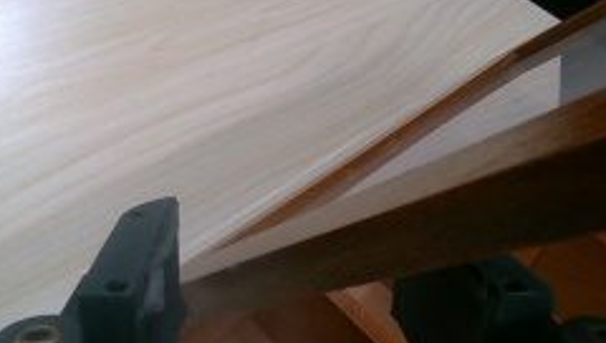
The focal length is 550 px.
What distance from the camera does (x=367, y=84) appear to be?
373 mm

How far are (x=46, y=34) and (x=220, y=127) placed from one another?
11.4 cm

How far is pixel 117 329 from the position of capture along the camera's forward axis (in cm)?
7.1

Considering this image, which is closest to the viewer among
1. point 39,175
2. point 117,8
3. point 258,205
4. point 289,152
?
point 39,175

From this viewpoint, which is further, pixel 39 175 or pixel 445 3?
pixel 445 3

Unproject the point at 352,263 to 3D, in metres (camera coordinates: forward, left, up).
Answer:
(0.079, -0.007, -0.013)

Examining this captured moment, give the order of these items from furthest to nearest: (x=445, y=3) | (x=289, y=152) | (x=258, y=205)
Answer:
1. (x=445, y=3)
2. (x=289, y=152)
3. (x=258, y=205)

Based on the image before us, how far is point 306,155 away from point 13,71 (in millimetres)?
161

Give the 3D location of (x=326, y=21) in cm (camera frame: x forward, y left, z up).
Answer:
(41.1, -1.6, 10.8)

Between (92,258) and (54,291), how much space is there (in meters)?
0.021

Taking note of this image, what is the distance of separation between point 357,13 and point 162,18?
15.7cm

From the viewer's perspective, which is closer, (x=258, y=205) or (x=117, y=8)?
(x=258, y=205)

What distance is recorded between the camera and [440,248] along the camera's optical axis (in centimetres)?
7.1

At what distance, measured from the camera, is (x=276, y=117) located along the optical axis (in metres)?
0.318

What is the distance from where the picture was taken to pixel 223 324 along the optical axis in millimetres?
215

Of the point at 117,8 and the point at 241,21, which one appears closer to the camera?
the point at 117,8

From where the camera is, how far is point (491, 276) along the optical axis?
7.8 cm

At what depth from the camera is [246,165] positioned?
0.932ft

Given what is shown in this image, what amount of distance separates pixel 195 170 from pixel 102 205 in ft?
0.170

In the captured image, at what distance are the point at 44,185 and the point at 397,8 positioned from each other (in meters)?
0.325

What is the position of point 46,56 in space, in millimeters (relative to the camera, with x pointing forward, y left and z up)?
(287, 139, 63)

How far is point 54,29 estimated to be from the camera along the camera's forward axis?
1.000 ft

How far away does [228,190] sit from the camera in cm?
26.8
